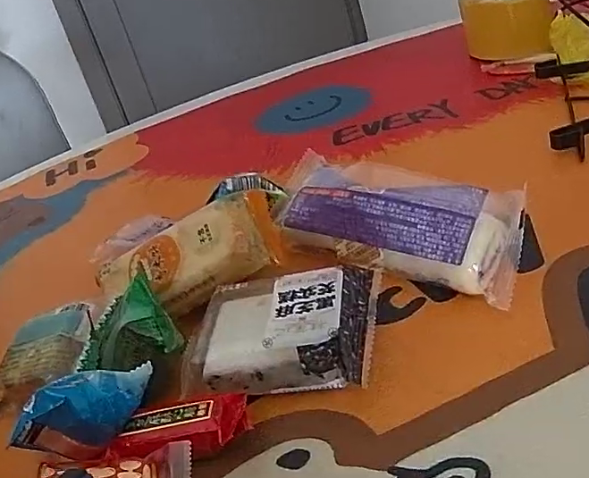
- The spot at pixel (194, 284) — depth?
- It's roughly 29.8 centimetres from the lens.
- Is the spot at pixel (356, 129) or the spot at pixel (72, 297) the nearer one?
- It's the spot at pixel (72, 297).
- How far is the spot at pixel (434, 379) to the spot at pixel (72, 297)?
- Roughly 22.2 centimetres.
